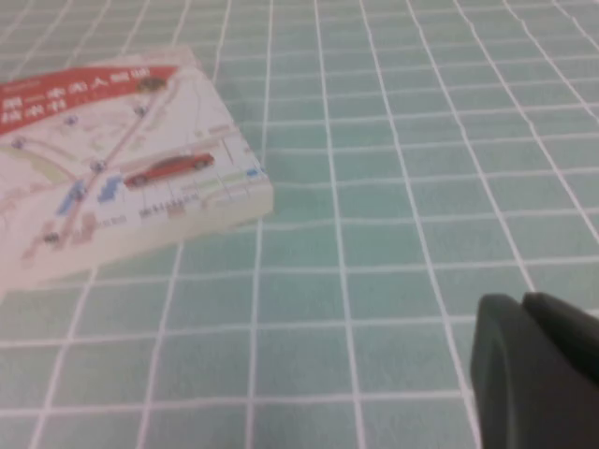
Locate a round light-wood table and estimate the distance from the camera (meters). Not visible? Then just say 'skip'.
skip
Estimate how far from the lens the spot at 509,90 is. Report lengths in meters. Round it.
0.45 m
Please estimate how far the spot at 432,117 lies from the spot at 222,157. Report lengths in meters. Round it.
0.16 m
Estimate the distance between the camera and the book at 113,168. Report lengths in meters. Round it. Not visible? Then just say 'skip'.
0.38 m
